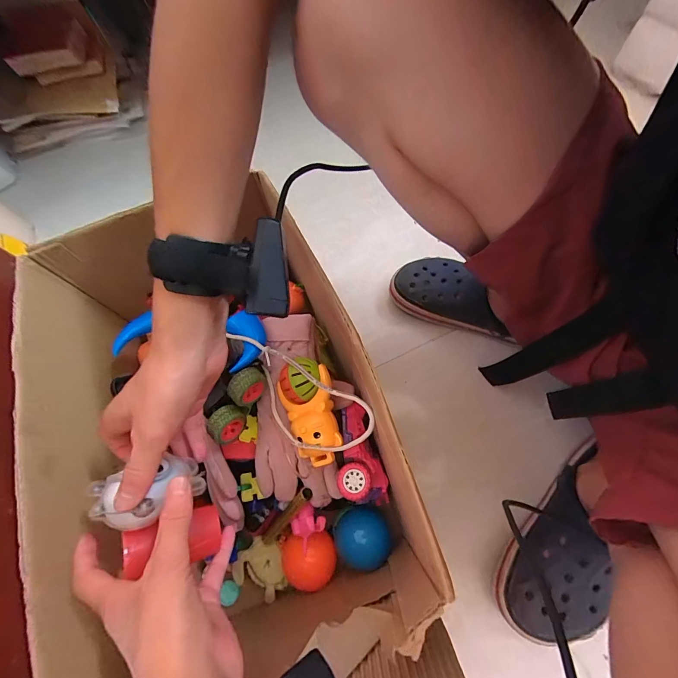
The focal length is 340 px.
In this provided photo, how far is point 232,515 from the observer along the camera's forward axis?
13.91 inches

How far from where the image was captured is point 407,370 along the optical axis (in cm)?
51.7

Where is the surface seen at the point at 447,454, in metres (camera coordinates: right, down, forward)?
(0.156, 0.167, 0.486)

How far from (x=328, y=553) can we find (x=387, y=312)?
1.109 feet

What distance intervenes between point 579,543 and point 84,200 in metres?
1.275

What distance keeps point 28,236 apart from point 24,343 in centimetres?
53.9

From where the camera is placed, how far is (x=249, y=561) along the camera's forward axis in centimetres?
41.7

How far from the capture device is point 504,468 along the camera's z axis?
465 mm

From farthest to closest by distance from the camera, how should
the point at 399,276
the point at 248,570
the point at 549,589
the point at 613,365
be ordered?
1. the point at 399,276
2. the point at 248,570
3. the point at 549,589
4. the point at 613,365

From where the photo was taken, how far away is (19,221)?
666 mm

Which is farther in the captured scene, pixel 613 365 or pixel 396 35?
pixel 613 365

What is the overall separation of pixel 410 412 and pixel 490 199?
33.6 cm

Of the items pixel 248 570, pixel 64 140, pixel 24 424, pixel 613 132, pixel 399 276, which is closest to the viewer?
pixel 613 132

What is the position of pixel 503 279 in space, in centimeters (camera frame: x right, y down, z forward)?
(14.8, -5.3, 30.3)

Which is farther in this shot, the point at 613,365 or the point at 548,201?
the point at 613,365

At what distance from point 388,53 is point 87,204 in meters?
1.082

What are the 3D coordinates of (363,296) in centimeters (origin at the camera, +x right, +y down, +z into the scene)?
(4.0, -7.1, 55.7)

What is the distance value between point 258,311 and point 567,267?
0.804ft

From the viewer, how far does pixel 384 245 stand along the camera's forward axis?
60.9 centimetres

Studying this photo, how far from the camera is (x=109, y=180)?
0.909 metres

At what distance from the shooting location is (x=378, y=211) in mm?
630

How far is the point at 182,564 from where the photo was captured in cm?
20.8

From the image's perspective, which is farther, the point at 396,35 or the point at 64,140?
the point at 64,140
